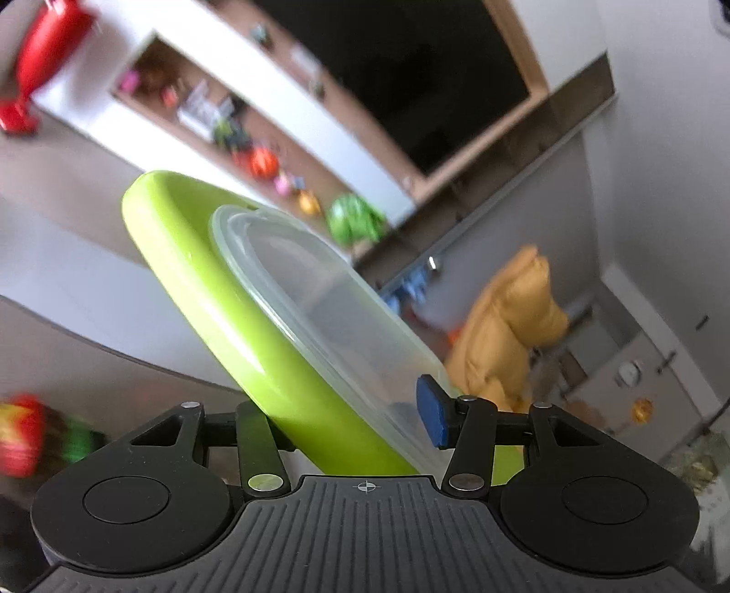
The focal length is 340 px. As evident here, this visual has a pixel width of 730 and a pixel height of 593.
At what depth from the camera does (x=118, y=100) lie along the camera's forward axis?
3.790 feet

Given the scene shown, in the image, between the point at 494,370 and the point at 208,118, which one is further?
the point at 208,118

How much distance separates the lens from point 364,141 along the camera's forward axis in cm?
197.7

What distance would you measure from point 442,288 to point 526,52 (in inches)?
88.46

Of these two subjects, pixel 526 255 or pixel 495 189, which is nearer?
pixel 526 255

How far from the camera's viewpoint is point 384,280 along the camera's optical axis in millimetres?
2778

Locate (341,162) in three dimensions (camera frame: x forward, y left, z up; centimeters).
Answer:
(193.9, 9.7, 86.3)

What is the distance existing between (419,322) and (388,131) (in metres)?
2.05

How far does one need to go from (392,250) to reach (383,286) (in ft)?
0.99

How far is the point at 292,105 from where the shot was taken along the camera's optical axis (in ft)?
5.16

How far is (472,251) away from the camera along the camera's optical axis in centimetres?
296.3

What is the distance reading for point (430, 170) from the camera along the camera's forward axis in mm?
2243

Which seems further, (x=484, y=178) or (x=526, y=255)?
(x=484, y=178)

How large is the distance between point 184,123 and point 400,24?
1.32 metres

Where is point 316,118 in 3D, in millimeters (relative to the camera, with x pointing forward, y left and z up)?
(1672, 221, 1026)

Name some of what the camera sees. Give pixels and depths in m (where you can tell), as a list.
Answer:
- dark screen (410,68): 1.641 m
- lime-green lid (219,319)
- yellow cushioned seat (510,319): 1.278 m

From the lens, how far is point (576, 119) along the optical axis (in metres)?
2.10

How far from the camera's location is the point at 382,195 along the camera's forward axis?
2.22m
